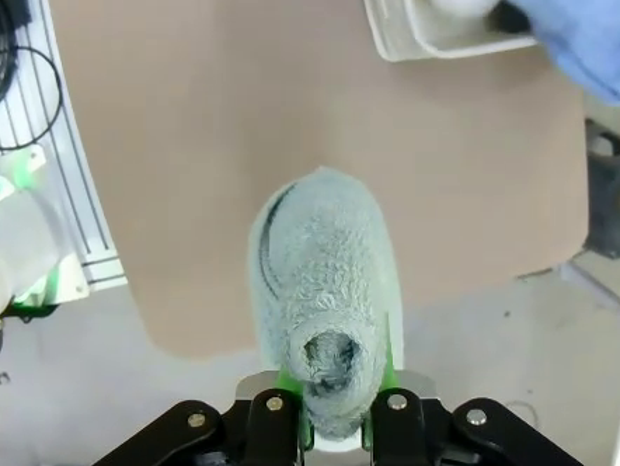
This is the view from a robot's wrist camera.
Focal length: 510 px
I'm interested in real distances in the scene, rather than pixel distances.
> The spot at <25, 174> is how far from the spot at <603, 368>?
2271 millimeters.
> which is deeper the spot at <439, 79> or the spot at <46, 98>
The spot at <46, 98>.
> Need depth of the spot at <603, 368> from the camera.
1966 millimeters.
